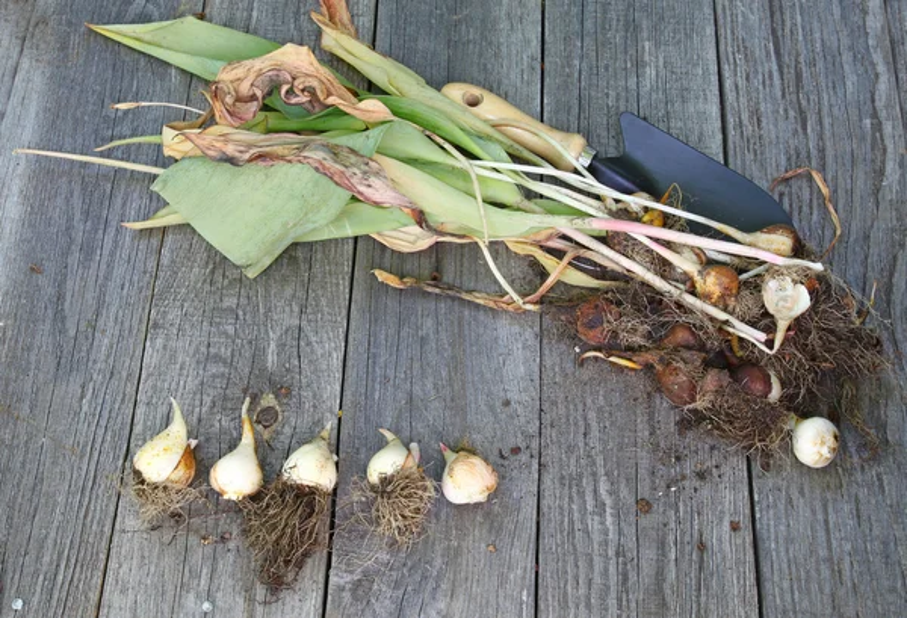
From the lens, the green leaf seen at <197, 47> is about 0.94 m away.
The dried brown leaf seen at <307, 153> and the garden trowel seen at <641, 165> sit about 0.28 m from each other.
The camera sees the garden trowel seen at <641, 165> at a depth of 0.93 m.
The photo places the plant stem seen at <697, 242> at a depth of 0.85 m.
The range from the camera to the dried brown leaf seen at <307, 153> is 0.83 m.
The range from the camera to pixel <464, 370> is 0.91 m.
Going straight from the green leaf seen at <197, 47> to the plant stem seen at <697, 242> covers 0.44 m.
